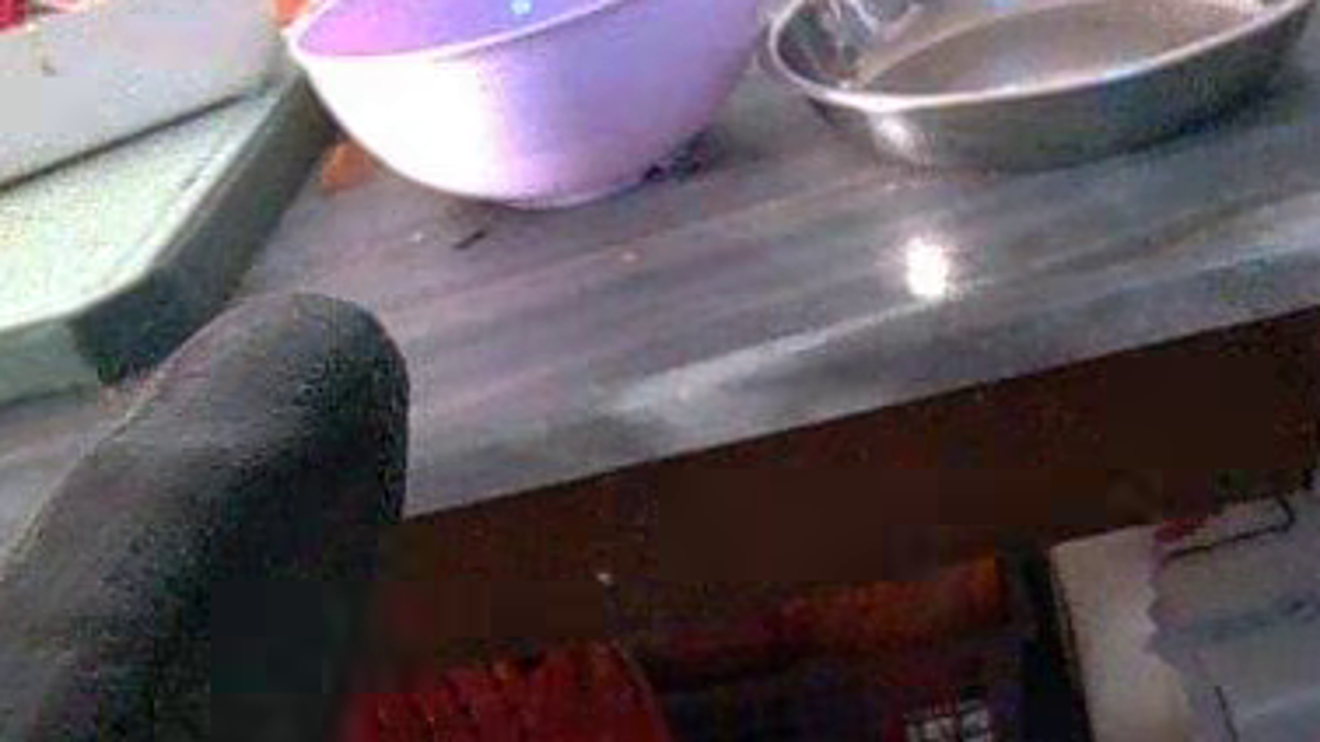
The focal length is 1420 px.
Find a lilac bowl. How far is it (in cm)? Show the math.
Pixel: (533, 57)
Opposite edges: (338, 121), (758, 1)
Size in the image = √((758 - 338)² + (121 - 1)²) = 437 px
Physical size ≈ 11.9 cm
Depth = focal length · physical size / size in the image = 1420 · 11.9 / 437 = 38.7 cm
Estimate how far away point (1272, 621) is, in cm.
82.0
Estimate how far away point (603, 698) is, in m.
0.64
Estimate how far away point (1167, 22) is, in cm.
39.5
